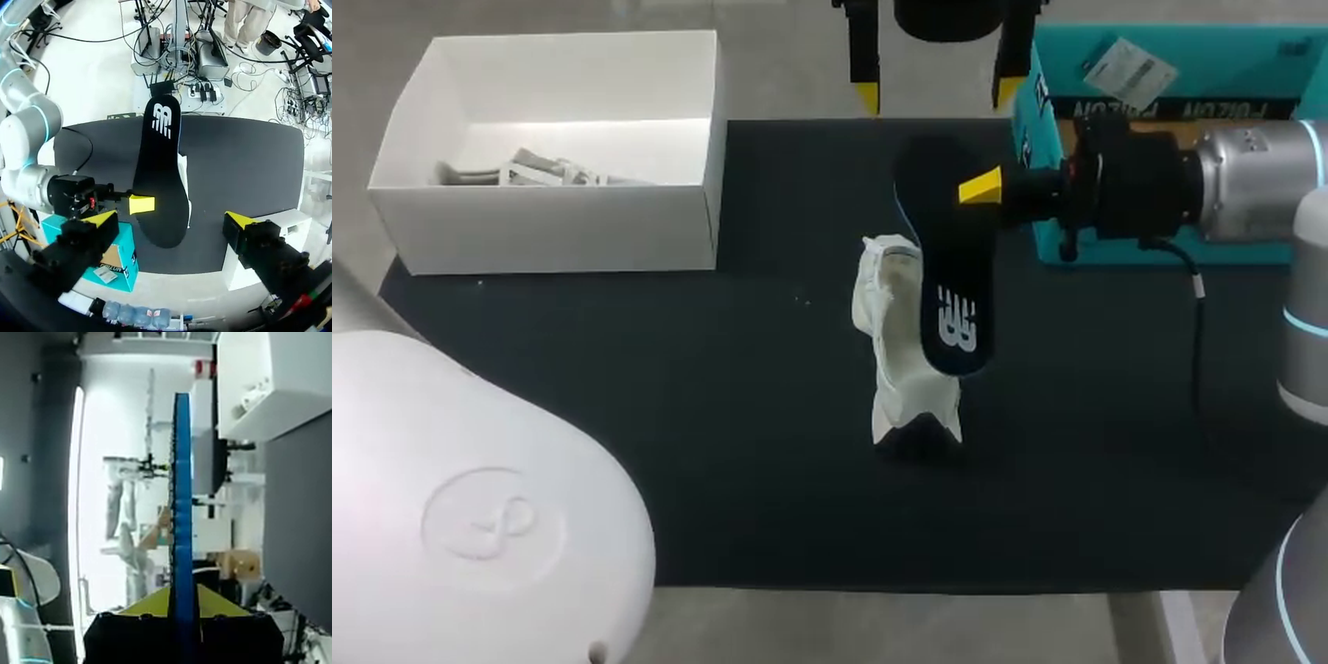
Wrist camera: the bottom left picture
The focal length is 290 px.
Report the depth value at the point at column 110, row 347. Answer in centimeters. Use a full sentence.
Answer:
Relative to the camera, the point at column 110, row 347 sits at a depth of 466.2 centimeters.
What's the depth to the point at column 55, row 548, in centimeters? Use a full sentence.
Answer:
The distance from the camera to the point at column 55, row 548 is 466.3 centimeters.
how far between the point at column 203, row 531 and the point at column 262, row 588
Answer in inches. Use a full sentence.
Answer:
The Euclidean distance from the point at column 203, row 531 to the point at column 262, row 588 measures 63.4 inches.
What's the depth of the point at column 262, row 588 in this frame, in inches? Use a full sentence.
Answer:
From where the picture was taken, the point at column 262, row 588 is about 87.8 inches away.
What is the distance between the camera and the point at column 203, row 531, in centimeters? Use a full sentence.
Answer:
The estimated depth of the point at column 203, row 531 from the camera is 377.8 centimeters.
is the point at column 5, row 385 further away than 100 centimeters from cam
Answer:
Yes.
